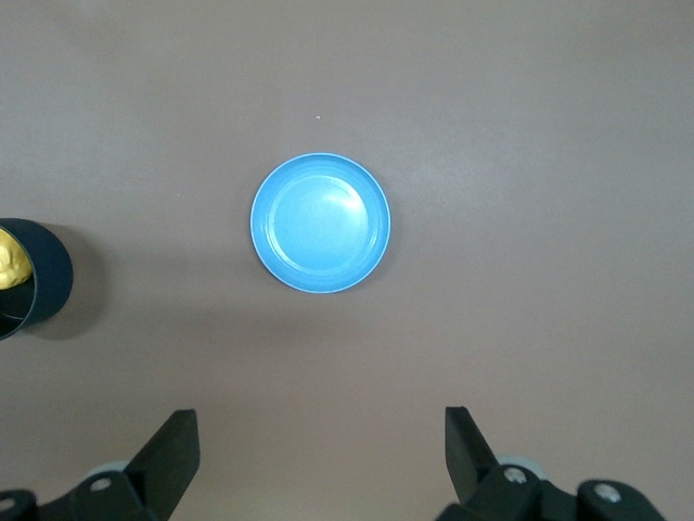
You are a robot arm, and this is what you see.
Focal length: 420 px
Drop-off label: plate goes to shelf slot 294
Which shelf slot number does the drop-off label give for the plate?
Slot 294
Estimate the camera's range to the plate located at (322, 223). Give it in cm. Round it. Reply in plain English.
The z-distance from the camera to the plate located at (322, 223) is 61 centimetres.
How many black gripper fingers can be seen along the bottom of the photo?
Two
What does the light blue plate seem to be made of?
Shiny plastic
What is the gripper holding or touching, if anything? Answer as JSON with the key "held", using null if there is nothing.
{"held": null}
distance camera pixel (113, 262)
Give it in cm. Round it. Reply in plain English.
The depth of pixel (113, 262) is 62 centimetres.
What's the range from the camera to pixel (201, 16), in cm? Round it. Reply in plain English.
Along the camera's viewing axis, pixel (201, 16) is 58 centimetres out.
